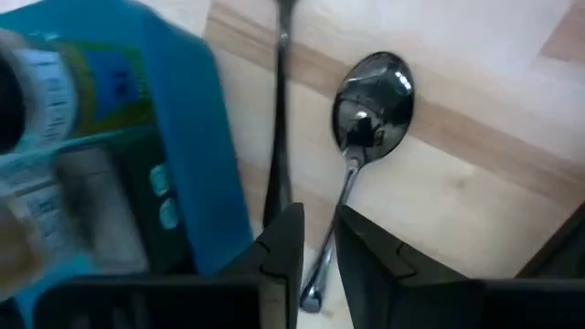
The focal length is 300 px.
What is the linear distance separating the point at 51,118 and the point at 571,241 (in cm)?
23.2

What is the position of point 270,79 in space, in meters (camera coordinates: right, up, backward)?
(-0.012, 0.048, -0.165)

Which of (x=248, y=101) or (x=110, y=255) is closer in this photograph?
(x=110, y=255)

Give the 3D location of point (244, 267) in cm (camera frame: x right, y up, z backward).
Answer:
(-1.0, -2.1, -6.1)

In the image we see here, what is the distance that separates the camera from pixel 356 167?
15.7cm

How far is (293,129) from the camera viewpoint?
170 millimetres

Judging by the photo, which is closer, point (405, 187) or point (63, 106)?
point (63, 106)

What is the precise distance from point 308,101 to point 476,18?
86 millimetres

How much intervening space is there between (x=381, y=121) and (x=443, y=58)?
0.041m

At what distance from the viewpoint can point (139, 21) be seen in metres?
0.106

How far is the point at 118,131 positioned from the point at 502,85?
0.175 meters

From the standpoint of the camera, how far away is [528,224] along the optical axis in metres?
0.154

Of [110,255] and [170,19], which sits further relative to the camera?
[170,19]

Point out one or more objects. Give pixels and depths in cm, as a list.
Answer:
- spoon (361, 129): 14.7 cm

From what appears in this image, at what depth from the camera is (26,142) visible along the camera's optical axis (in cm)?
10.2

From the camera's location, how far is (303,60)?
157 millimetres

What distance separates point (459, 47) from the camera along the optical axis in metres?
0.138

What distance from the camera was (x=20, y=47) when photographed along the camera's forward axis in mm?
100
